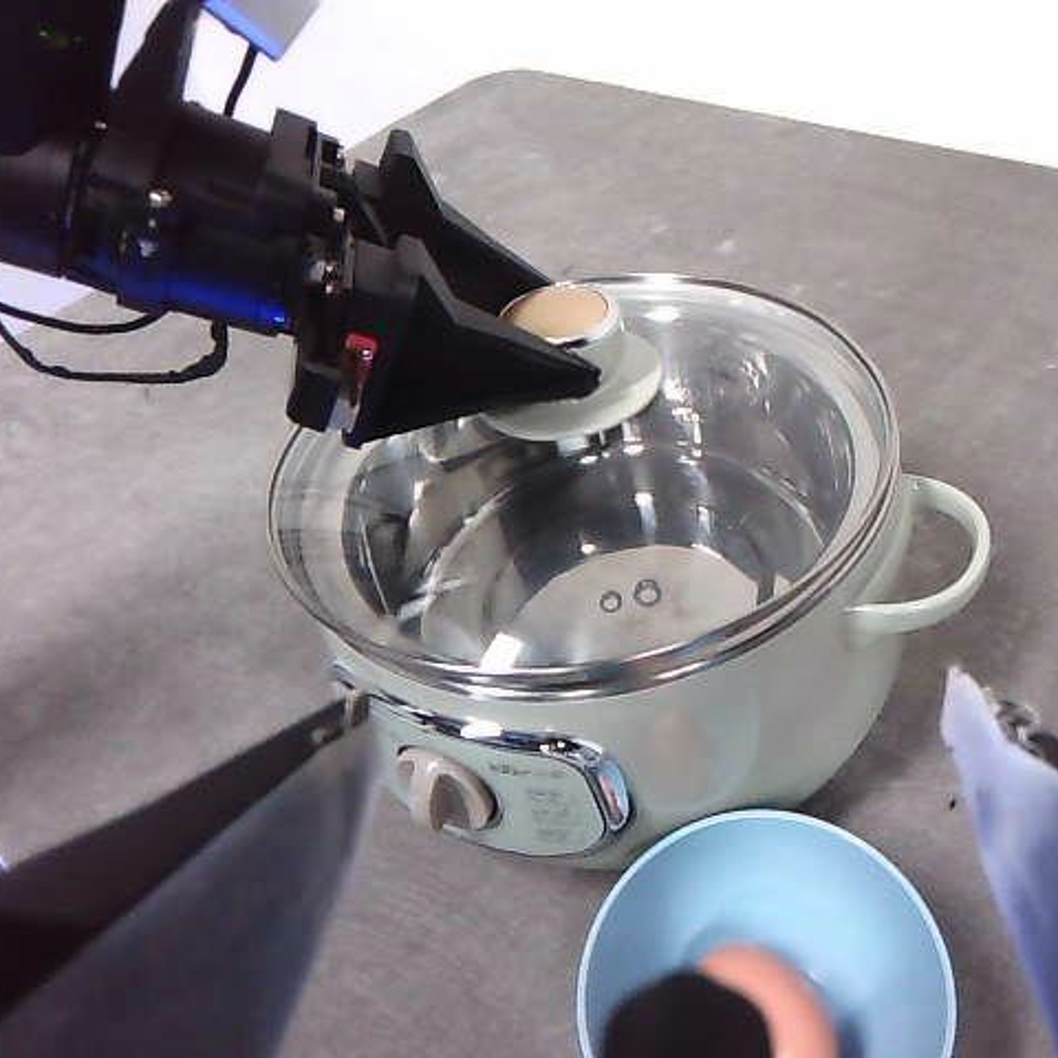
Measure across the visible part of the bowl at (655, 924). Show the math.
Actual span: about 11.7 cm
Opposite edges: (589, 933), (940, 933)
Span in the image = 940 - 589 = 351 px
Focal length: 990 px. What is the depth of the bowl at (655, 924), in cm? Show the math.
Distance = focal length * actual span / span in the image = 990 * 11.7 / 351 = 33.0 cm
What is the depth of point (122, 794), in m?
0.469
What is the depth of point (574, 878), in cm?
41.4
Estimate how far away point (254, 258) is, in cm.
29.4
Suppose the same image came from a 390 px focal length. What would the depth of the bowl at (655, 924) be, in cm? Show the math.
Distance = focal length * actual span / span in the image = 390 * 11.7 / 351 = 13.0 cm
